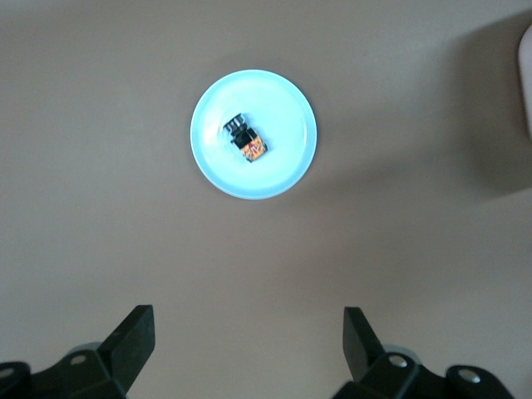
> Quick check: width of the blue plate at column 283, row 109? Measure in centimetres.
Maybe 18.6 centimetres.
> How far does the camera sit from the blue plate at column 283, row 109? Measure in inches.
18.7 inches or so.
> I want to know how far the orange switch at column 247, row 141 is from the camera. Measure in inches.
Looks like 18.1 inches.
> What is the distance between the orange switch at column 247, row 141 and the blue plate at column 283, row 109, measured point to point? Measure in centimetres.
Roughly 7.5 centimetres.
